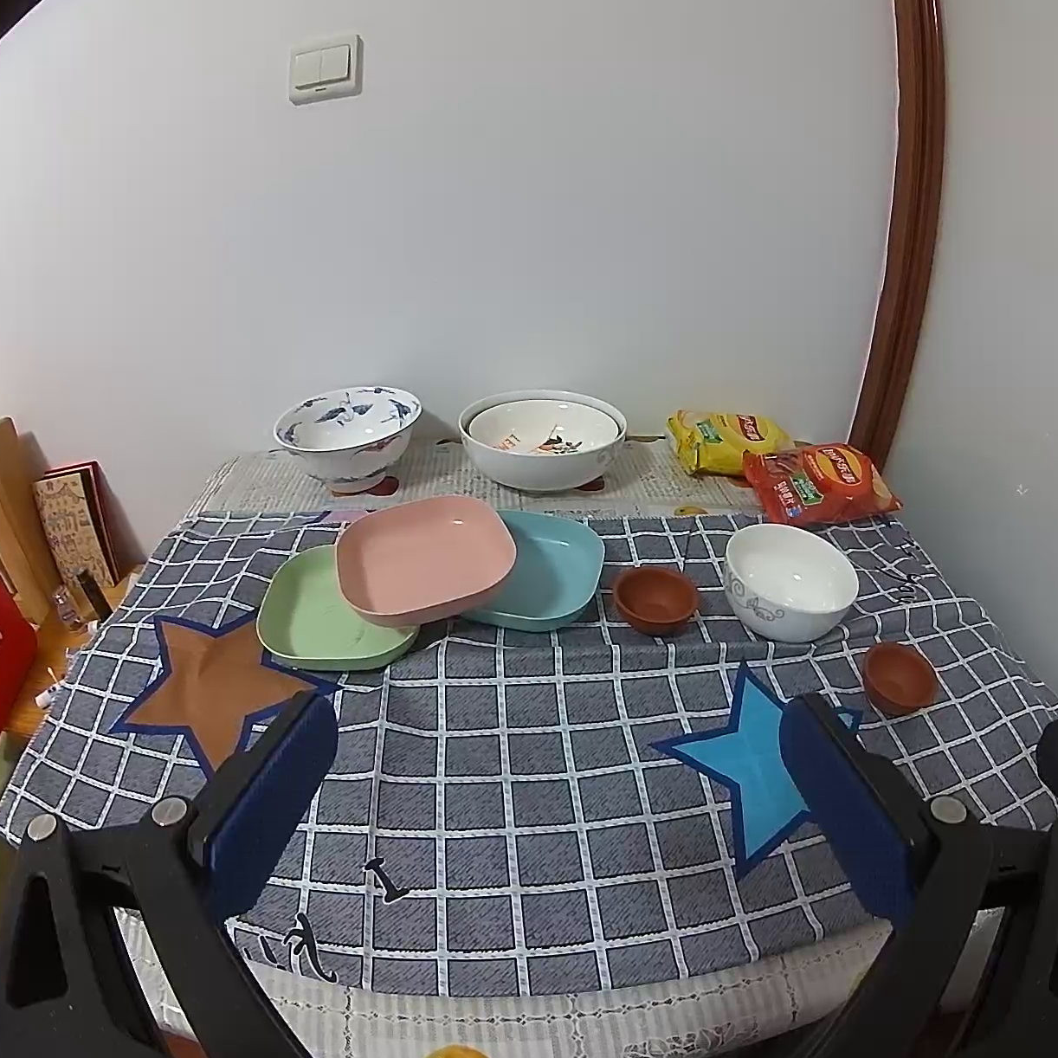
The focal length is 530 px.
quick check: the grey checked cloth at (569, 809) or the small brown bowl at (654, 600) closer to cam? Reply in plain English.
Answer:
Comparing how far the grey checked cloth at (569, 809) and the small brown bowl at (654, 600) are from the camera, the nearer is the grey checked cloth.
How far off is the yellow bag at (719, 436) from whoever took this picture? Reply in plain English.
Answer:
The depth of the yellow bag at (719, 436) is 64.3 cm.
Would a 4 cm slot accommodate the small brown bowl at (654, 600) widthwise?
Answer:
No
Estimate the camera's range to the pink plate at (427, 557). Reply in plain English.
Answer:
The depth of the pink plate at (427, 557) is 45.1 cm.
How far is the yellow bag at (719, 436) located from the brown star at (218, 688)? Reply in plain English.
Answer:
A string stretched from the yellow bag at (719, 436) to the brown star at (218, 688) would measure 61.0 cm.
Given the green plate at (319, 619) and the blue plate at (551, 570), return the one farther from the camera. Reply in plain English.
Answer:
In this photo, of the green plate at (319, 619) and the blue plate at (551, 570), the more distant one is the blue plate.
